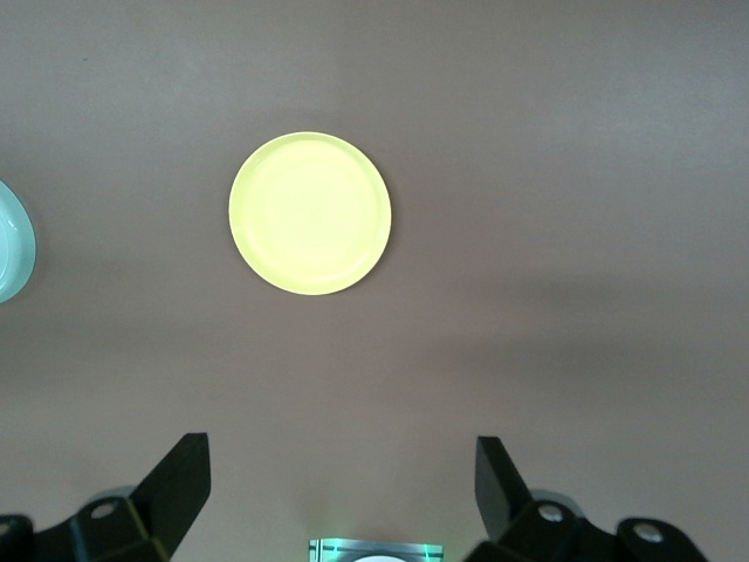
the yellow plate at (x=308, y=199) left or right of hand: Left
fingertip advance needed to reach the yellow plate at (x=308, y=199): 38 cm
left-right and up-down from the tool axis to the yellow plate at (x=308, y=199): Left 7 cm, up 11 cm
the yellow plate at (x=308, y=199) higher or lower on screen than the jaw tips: Higher
